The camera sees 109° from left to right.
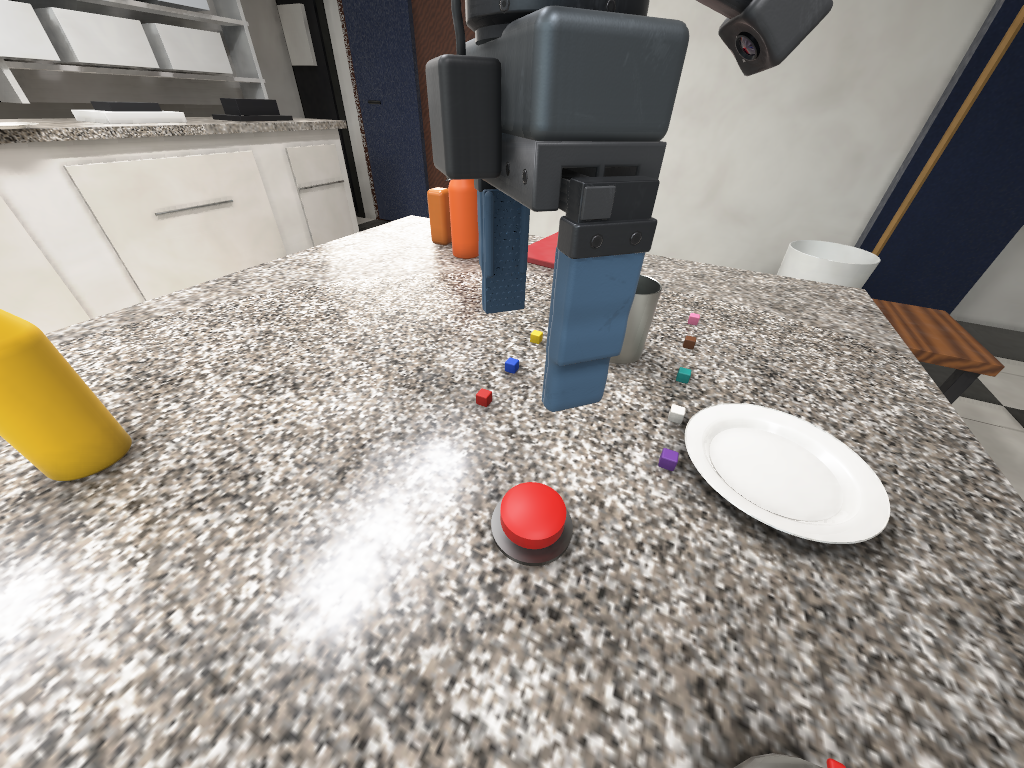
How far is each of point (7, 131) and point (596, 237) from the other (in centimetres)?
279.2

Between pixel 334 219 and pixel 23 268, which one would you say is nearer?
pixel 23 268

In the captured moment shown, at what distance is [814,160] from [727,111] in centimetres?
63.7

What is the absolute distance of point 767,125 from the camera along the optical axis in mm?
2381

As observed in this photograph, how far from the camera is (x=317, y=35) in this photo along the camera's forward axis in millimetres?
3265

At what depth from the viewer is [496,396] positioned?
0.47 m

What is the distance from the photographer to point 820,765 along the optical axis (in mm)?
214

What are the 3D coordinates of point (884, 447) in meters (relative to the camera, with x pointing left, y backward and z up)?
(-0.425, -0.422, -0.073)

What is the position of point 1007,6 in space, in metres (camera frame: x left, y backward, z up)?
(-2.339, -1.745, 1.782)

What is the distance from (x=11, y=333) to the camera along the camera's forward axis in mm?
291

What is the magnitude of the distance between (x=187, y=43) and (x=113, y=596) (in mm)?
3741

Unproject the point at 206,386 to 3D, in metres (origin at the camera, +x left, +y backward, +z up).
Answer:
(0.391, -0.473, -0.003)

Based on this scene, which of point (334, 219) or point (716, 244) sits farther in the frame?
point (334, 219)

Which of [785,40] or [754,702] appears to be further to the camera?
[754,702]

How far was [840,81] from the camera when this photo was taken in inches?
84.72

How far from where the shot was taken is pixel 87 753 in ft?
0.69

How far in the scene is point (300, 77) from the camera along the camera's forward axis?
355.0cm

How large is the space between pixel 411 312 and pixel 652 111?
22.95 inches

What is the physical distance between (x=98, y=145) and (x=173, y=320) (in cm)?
221.9

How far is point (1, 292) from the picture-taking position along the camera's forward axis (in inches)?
66.33

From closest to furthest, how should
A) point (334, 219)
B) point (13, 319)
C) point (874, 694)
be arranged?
1. point (874, 694)
2. point (13, 319)
3. point (334, 219)

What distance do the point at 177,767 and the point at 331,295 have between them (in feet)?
2.11

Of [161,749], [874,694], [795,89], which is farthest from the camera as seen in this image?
[795,89]
